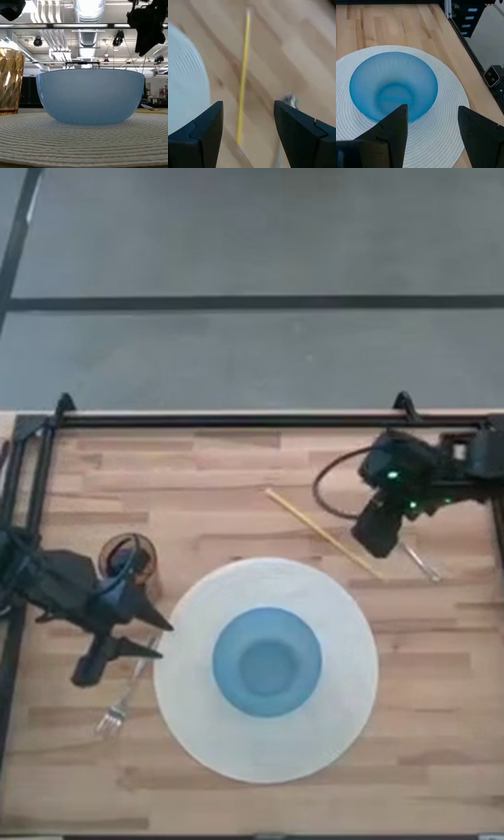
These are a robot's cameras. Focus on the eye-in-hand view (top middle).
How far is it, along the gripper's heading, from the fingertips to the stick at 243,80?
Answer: approx. 18.6 cm
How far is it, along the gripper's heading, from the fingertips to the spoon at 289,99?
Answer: approx. 15.9 cm
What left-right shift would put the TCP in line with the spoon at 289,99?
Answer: right 8.5 cm
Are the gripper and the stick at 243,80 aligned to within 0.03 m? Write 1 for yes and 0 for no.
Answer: 0
